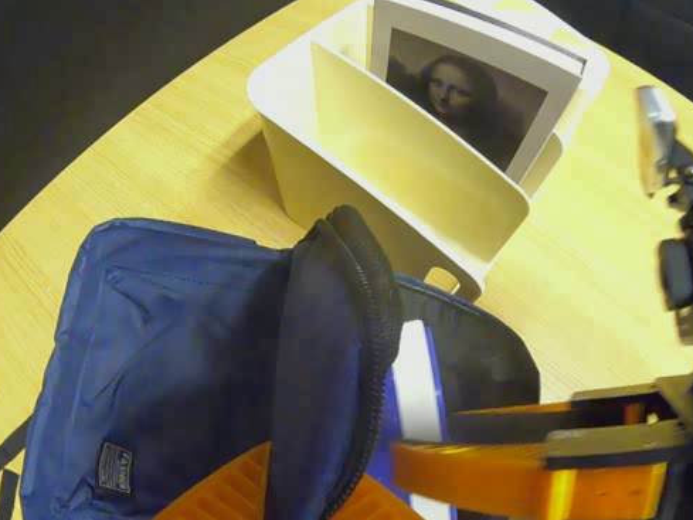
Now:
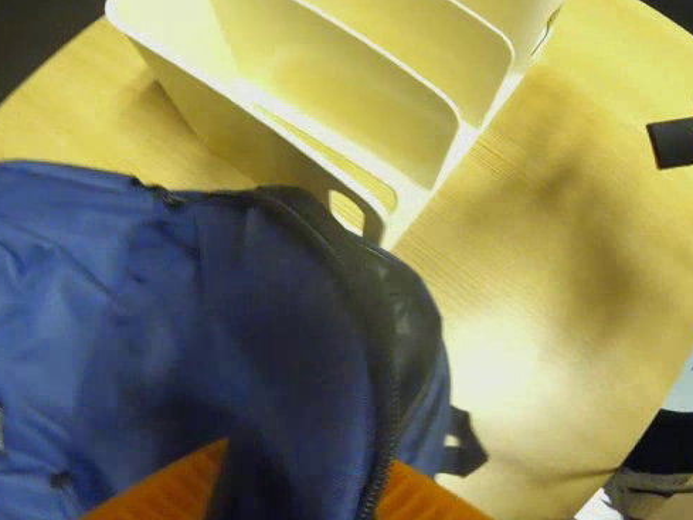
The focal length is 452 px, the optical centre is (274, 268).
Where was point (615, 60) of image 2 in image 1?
[630, 137]
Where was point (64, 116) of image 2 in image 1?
[147, 181]
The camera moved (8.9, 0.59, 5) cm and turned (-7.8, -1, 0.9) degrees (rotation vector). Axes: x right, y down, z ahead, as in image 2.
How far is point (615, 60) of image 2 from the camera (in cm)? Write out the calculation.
Match in image 1: (630, 137)
Lens distortion: too large to triangulate
Estimated depth ≈ 35.7 cm
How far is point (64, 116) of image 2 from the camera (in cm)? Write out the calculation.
Match in image 1: (147, 181)
Lens distortion: too large to triangulate
Estimated depth ≈ 42.8 cm
